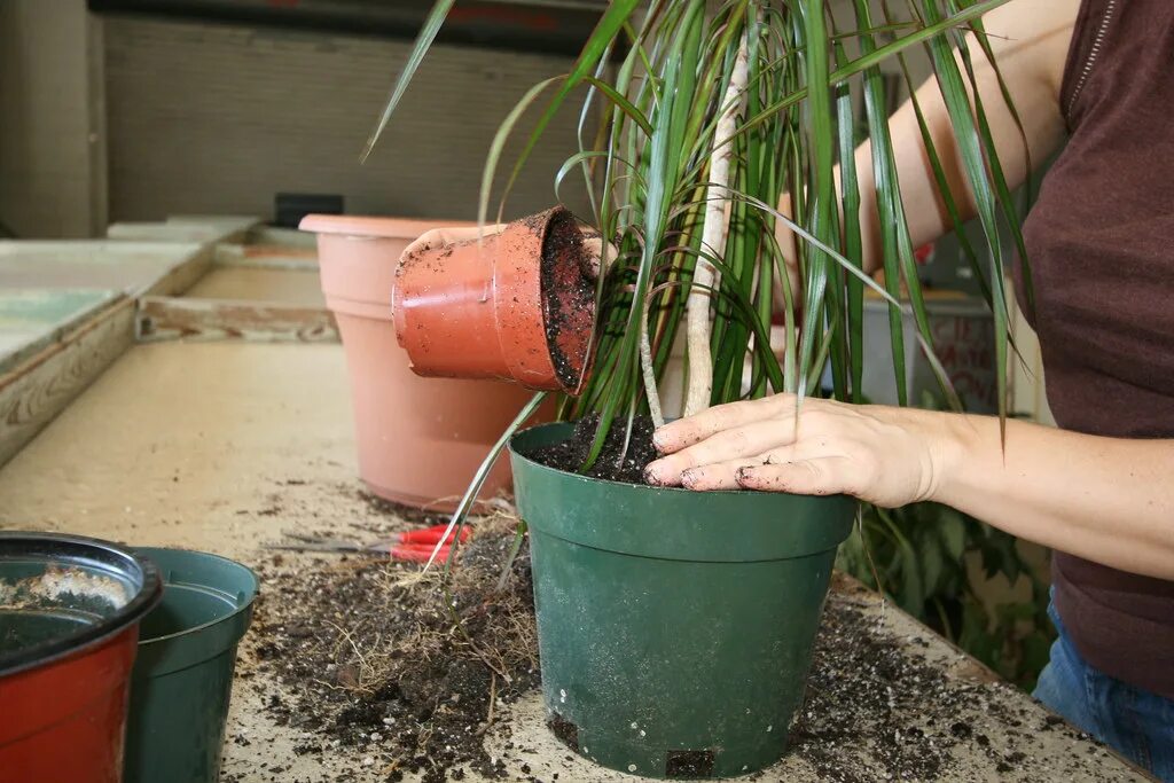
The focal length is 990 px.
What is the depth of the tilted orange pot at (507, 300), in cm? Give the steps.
Opposite edges: (391, 300), (596, 300)
Real size ≈ 15.9 cm
Apparent size = 596 − 391 = 205 px
Depth = focal length × real size ÷ apparent size = 990 × 15.9 ÷ 205 = 76.8 cm
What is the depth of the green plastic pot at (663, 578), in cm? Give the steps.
Opposite edges: (517, 434), (777, 759)
Real size ≈ 29.4 cm
Apparent size = √((777 − 517)² + (759 − 434)²) = 416 px
Depth = focal length × real size ÷ apparent size = 990 × 29.4 ÷ 416 = 70.0 cm
